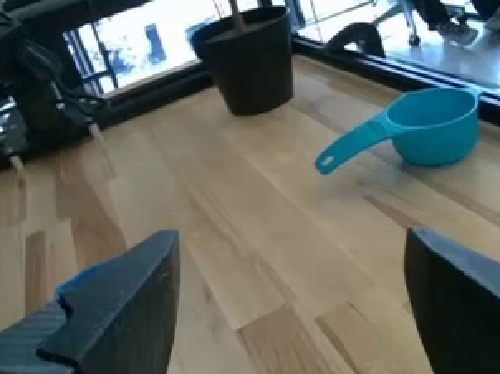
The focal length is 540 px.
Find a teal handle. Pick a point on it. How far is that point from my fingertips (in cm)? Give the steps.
Where the fingertips would meet: pixel (299, 251), depth ≈ 10.9 cm
Teal handle: pixel (376, 131), depth ≈ 41.8 cm
Ahead = object depth − fingertip depth = 41.8 − 10.9 = 30.9 cm
Right of the fingertips ≈ 9.0 cm
Down from the fingertips ≈ -4.0 cm
Straight-line distance = √(ahead² + right² + down²) = √(30.9² + 9.0² + (-4.0)²) = 32.4 cm
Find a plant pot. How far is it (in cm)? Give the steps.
Location: (247, 58)
Edge pixels: (210, 76), (290, 49)
Apparent span = √((290 − 210)² + (76 − 49)²) = 84 px
Physical span ≈ 9.7 cm
Depth = focal length × physical span / apparent span = 540 × 9.7 / 84 = 62.4 cm
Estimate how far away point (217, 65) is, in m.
0.608
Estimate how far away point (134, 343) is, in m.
0.074
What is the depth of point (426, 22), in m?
3.026
